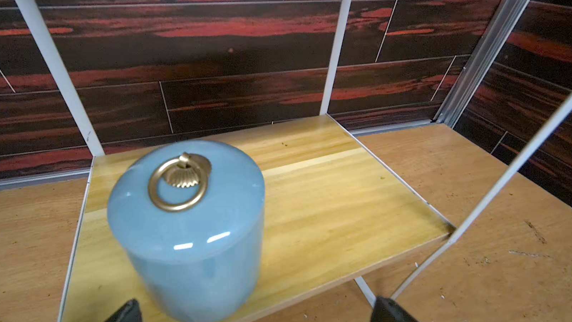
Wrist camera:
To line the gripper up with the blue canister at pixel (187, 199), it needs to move 27 millimetres left.
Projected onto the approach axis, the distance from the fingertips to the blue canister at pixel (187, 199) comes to 19 millimetres.
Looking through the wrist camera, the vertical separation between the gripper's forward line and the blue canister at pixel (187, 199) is 36 millimetres up.
